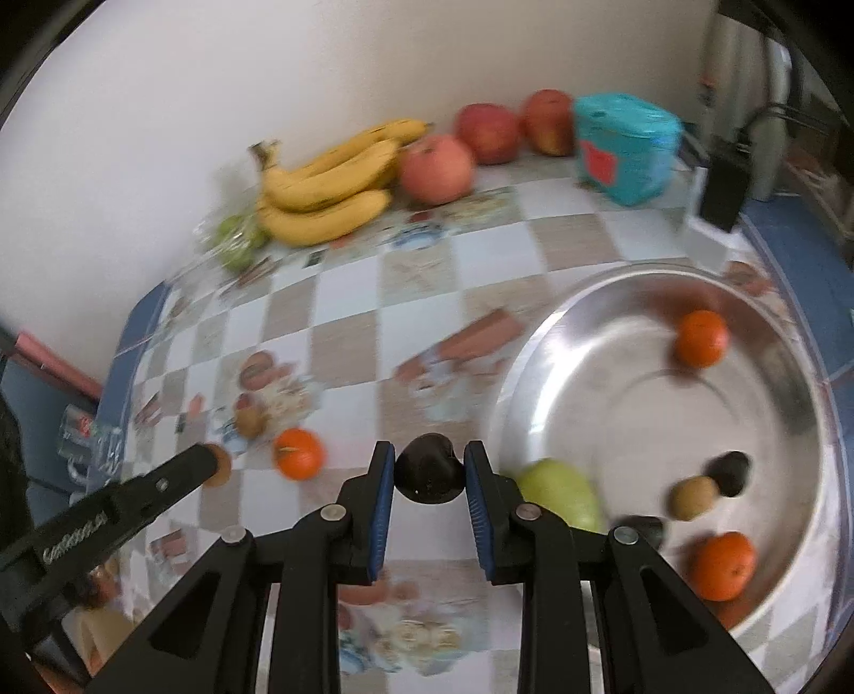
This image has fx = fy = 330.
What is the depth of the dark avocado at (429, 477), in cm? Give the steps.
Real size ≈ 2.6 cm
Edges: (412, 440), (442, 503)
Apparent size = √((442 − 412)² + (503 − 440)²) = 70 px
Depth = focal length × real size / apparent size = 330 × 2.6 / 70 = 12.3 cm
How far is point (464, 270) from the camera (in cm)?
24.5
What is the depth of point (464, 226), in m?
0.266
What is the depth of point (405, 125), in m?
0.273
